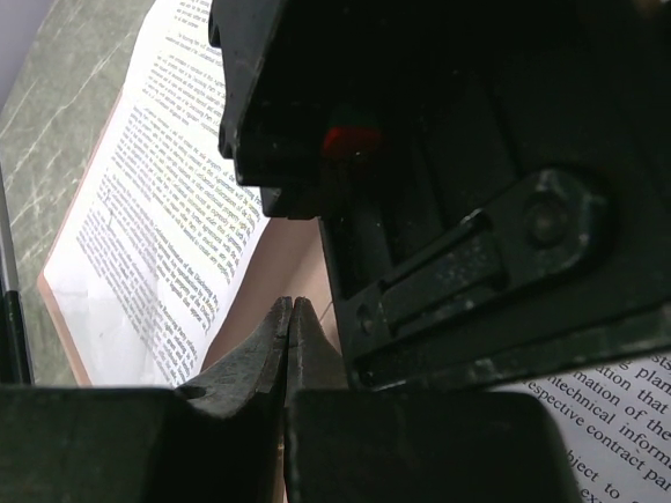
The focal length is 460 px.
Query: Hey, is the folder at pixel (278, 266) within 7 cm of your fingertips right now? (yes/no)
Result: Yes.
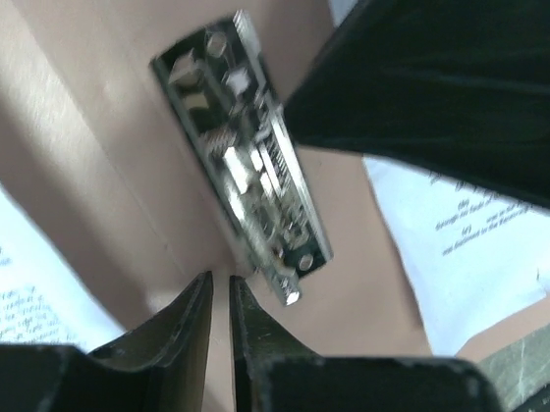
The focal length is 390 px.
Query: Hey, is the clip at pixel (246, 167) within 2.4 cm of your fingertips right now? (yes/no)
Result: No.
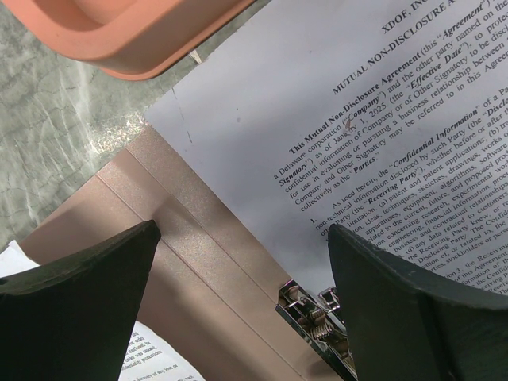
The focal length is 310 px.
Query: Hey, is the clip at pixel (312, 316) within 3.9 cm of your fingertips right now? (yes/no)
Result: No.
